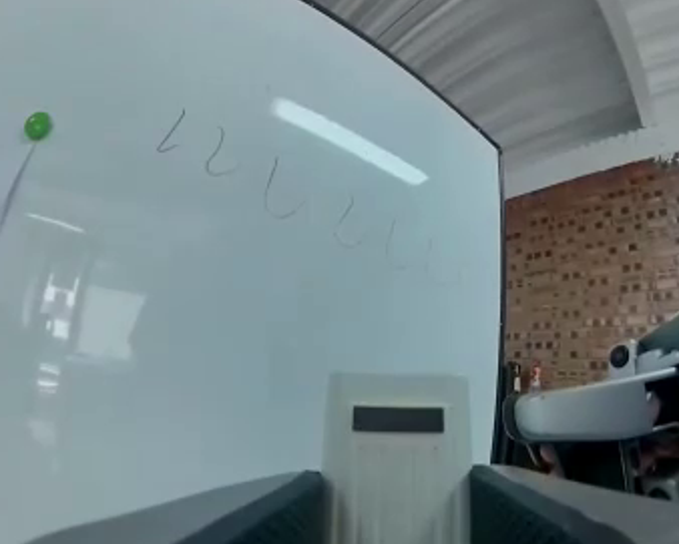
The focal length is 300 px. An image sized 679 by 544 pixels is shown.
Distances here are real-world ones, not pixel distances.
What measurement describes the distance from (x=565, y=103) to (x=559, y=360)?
1.703 m

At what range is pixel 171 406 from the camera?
0.274 metres

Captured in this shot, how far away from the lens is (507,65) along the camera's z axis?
1529 millimetres

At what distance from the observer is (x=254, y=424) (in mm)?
308

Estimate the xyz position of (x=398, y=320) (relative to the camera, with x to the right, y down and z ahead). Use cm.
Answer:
(8.7, 7.1, 43.7)

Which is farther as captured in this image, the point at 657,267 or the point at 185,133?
the point at 657,267

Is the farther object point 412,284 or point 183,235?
point 412,284

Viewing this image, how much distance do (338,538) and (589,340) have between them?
1887 millimetres

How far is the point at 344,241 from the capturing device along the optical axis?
1.369 feet

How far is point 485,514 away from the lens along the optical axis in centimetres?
6.3

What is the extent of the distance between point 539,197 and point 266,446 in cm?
224.0

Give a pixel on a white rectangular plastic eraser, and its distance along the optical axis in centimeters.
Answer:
(390, 520), 7.4 centimeters

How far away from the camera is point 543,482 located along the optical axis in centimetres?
5.7

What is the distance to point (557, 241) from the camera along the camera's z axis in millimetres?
1646

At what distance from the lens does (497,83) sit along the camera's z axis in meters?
1.674

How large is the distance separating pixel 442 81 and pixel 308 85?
1.813 metres

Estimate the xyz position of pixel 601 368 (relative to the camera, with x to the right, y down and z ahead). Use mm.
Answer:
(1412, 493, 1219)

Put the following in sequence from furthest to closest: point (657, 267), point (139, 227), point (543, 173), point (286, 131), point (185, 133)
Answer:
point (543, 173), point (657, 267), point (286, 131), point (185, 133), point (139, 227)
